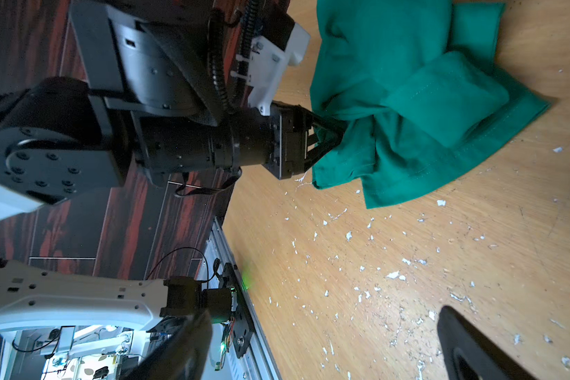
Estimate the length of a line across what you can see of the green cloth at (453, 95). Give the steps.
Physical size ≈ 23.8 cm
Opposite edges: (311, 95), (535, 95)
Apparent size = 535 - 311 = 224 px
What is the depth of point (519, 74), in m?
0.177
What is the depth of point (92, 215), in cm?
57.6
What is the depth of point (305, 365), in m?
0.302
